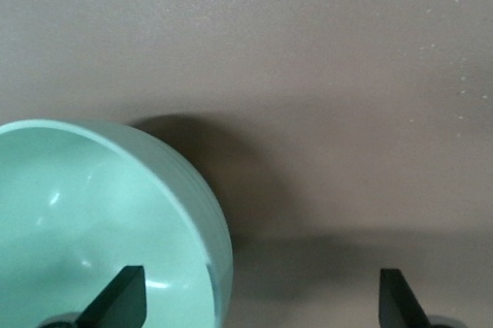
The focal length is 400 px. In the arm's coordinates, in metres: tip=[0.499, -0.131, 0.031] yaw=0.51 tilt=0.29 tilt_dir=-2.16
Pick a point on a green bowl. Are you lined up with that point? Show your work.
Green bowl: at (64, 222)
Spot straight below the gripper: (289, 234)
Error right in the image ≈ -0.125 m
Error up in the image ≈ -0.003 m
Image right, in the arm's axes = (cos(yaw), sin(yaw)) = (cos(0.51), sin(0.51)) = (0.873, 0.488)
Image up, in the arm's axes = (-sin(yaw), cos(yaw)) = (-0.488, 0.873)
Move = error right × image right + error up × image up = -0.125 × (0.873, 0.488) + (-0.003) × (-0.488, 0.873) = (-0.108, -0.064) m
Goal = tip + move = (0.499, -0.131) + (-0.108, -0.064) = (0.391, -0.195) m
Length of the move = √((-0.108)² + (-0.064)²) = 0.126 m
Lined up (within 0.02 m)? 0.126 ≥ 0.02, so no
